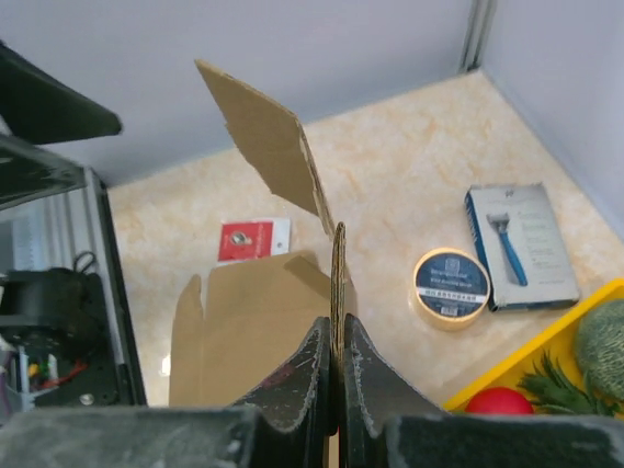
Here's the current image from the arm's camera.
The real width of the tape roll is roughly 0.101 m.
The camera is separated from the yellow fruit tray by 0.528 m.
In camera coordinates, the tape roll has a depth of 0.571 m.
